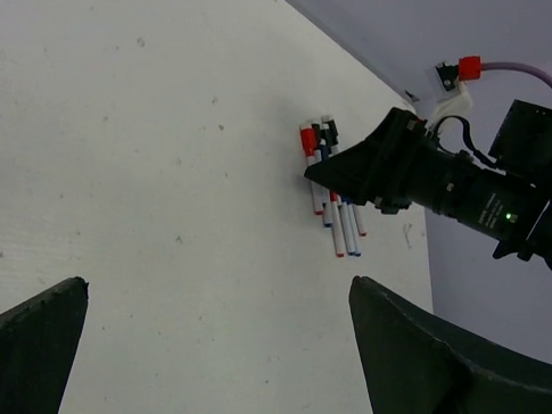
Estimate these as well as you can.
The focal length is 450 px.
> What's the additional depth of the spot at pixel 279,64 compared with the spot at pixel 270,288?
My estimate is 2.9 inches.
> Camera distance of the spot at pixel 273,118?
Looks like 19.8 inches.
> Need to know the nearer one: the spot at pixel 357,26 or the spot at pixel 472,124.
Looks like the spot at pixel 357,26.
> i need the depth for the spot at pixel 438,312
Roughly 33.0 inches.
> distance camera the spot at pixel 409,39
It's roughly 28.1 inches from the lens.
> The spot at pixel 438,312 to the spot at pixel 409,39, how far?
I'd say 19.1 inches.
